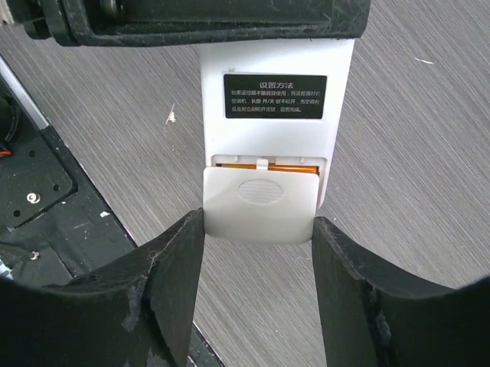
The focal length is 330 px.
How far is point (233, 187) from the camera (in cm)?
14.0
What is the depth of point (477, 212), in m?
0.364
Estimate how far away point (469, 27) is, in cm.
39.7
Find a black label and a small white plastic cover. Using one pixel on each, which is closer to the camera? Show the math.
Black label: pixel (261, 95), depth ≈ 11.9 cm
Small white plastic cover: pixel (259, 200), depth ≈ 14.2 cm
Depths: 11.9 < 14.2
Closer to the camera: black label
